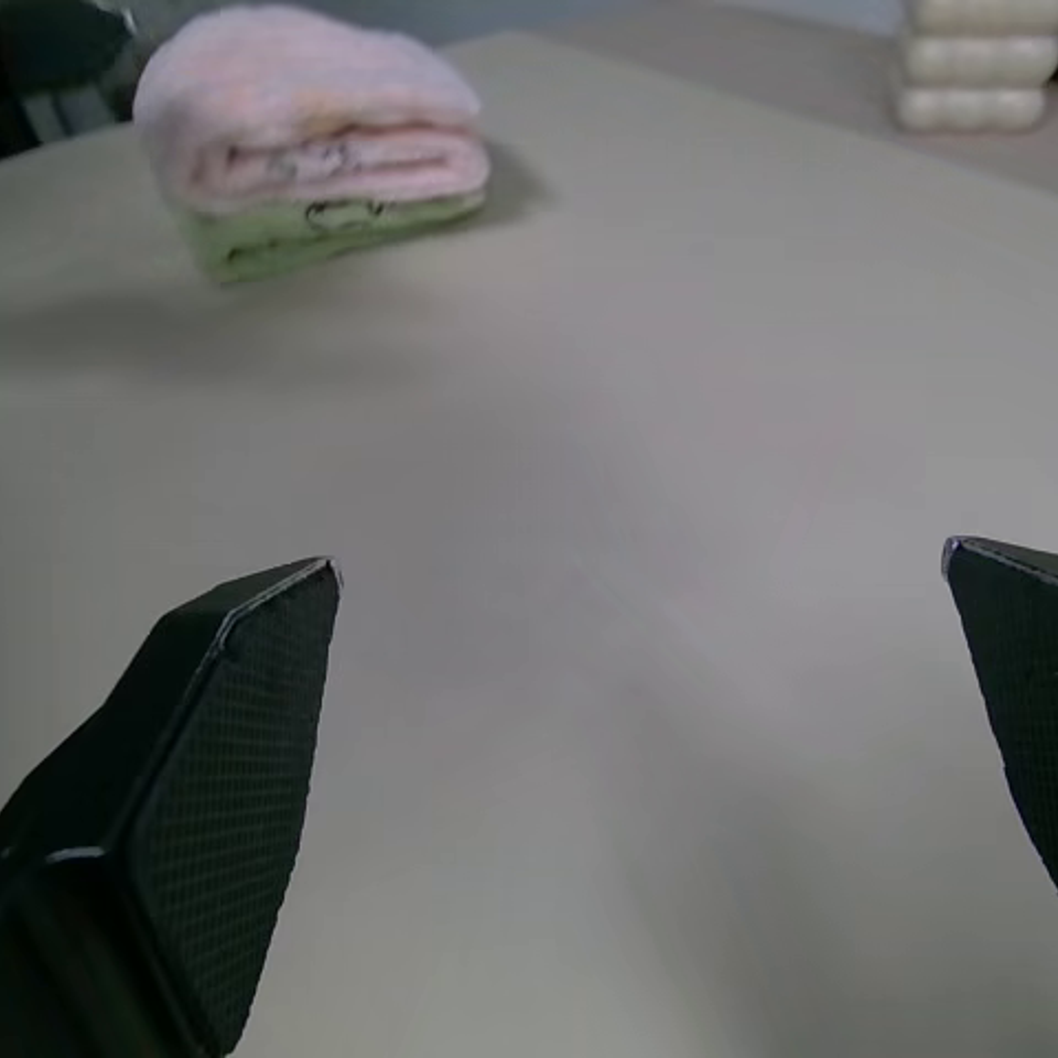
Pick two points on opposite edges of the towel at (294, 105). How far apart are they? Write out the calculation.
Real size ≈ 16.4 cm
Edges: (135, 115), (474, 95)
Size in the image = sqrt((474 - 135)^2 + (115 - 95)^2) = 340 px
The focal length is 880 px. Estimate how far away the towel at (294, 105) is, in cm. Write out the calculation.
Depth = focal length * real size / size in the image = 880 * 16.4 / 340 = 42.4 cm
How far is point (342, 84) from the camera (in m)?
0.41
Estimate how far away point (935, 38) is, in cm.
51.9
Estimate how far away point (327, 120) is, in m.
0.41
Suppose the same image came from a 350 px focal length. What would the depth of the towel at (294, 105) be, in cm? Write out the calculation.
Depth = focal length * real size / size in the image = 350 * 16.4 / 340 = 16.9 cm
